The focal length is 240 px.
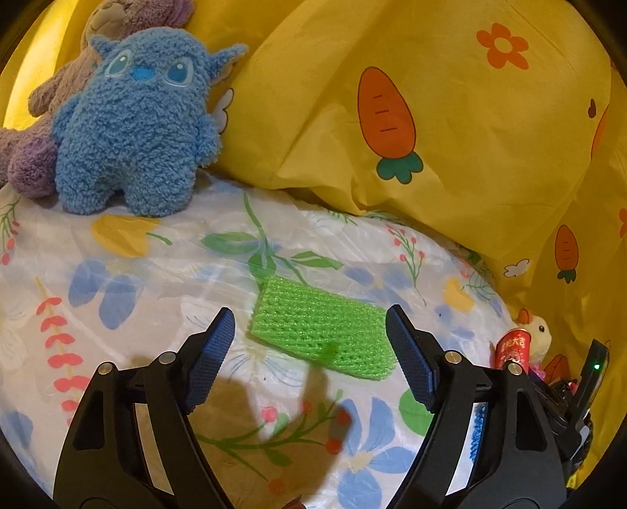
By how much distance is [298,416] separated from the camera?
13.5 centimetres

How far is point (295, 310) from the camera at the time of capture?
0.165 m

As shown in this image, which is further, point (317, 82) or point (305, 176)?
point (305, 176)

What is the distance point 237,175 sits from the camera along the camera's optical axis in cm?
26.1

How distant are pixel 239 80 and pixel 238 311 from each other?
22.3cm

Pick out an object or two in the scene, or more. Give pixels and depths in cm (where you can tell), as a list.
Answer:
- green foam net (321, 333)
- blue plush (133, 129): 14.2 cm
- cup (513, 347)
- yellow carrot cloth (431, 157): 28.7 cm
- floral plastic sheet (137, 274): 15.3 cm

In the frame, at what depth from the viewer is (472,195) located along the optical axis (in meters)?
0.272

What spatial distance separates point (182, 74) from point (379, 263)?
306 mm

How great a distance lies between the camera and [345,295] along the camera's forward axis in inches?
9.18

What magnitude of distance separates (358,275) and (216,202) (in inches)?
6.93

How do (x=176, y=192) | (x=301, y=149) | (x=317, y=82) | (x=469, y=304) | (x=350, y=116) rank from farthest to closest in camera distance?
1. (x=469, y=304)
2. (x=350, y=116)
3. (x=301, y=149)
4. (x=176, y=192)
5. (x=317, y=82)

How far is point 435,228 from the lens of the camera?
337mm

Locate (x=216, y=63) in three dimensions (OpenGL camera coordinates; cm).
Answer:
(-9.4, 18.8, -17.2)

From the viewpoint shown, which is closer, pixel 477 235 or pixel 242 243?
pixel 242 243

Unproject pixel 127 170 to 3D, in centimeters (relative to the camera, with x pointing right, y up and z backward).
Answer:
(-16.8, 7.2, -16.2)

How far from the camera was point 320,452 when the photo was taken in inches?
4.68

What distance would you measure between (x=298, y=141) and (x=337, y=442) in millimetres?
270

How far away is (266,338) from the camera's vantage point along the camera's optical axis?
0.157 meters
